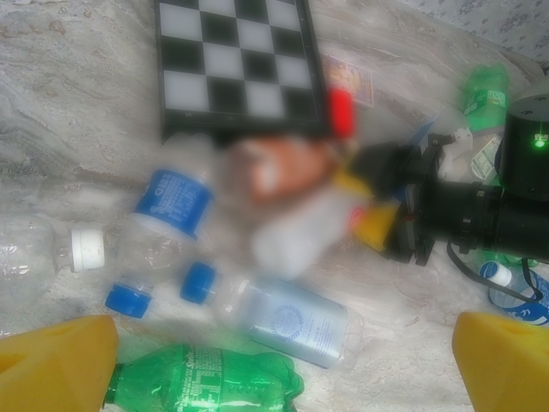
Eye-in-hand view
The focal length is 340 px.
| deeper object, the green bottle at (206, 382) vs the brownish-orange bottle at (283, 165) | brownish-orange bottle |
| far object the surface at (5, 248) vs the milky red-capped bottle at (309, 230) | milky red-capped bottle at (309, 230) |
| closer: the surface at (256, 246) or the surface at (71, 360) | surface at (71, 360) |
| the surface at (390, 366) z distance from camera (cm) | 36.4 |
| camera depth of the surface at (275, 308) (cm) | 27.2 |
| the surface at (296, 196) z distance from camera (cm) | 37.7 |
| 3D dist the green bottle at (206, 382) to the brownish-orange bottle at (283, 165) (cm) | 18.6 |
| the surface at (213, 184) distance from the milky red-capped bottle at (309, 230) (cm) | 9.4 |
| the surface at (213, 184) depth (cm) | 28.7 |
